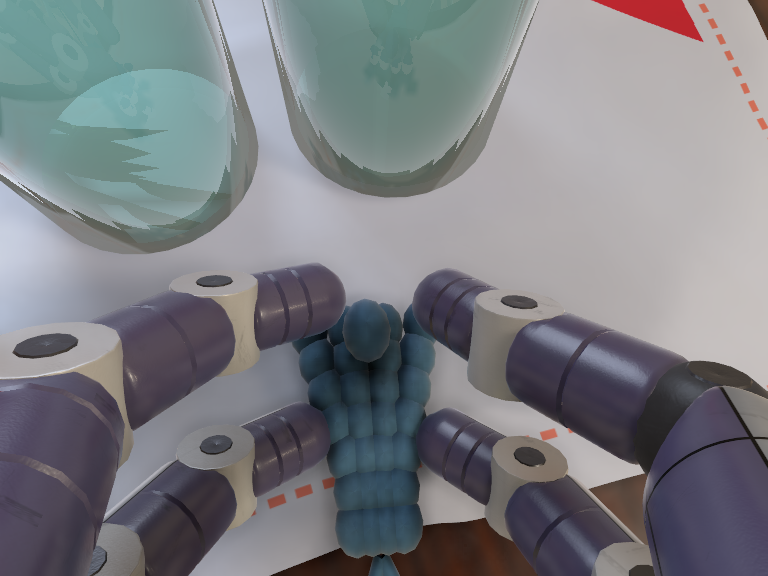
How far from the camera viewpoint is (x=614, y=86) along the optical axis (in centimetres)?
30.7

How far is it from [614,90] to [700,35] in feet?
0.243

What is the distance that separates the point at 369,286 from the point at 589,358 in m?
0.149

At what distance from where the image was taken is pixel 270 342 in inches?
6.53

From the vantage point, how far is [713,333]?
0.260m

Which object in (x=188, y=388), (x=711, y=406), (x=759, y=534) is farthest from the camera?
(x=188, y=388)

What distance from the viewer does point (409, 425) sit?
0.672ft

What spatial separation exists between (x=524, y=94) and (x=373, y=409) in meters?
0.206

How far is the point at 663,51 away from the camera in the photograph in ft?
1.040

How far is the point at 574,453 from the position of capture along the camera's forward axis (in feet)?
0.780

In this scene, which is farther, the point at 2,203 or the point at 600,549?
the point at 2,203

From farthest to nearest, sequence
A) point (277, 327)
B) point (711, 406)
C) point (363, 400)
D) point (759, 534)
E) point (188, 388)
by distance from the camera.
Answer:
point (363, 400), point (277, 327), point (188, 388), point (711, 406), point (759, 534)

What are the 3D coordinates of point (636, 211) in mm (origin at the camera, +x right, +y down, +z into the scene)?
(136, -41, 280)

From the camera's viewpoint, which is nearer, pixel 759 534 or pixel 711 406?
pixel 759 534

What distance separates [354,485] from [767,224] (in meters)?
0.257

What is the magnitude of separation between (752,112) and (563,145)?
0.117 meters

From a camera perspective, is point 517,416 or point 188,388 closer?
point 188,388

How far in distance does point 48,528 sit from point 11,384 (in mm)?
36

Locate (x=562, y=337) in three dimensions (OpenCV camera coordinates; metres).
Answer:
(0.046, 0.013, 0.133)

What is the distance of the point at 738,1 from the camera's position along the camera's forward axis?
12.97 inches

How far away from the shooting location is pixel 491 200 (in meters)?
0.280

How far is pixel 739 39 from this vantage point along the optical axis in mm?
321

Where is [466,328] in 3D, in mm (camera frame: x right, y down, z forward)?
(25, 12, 158)
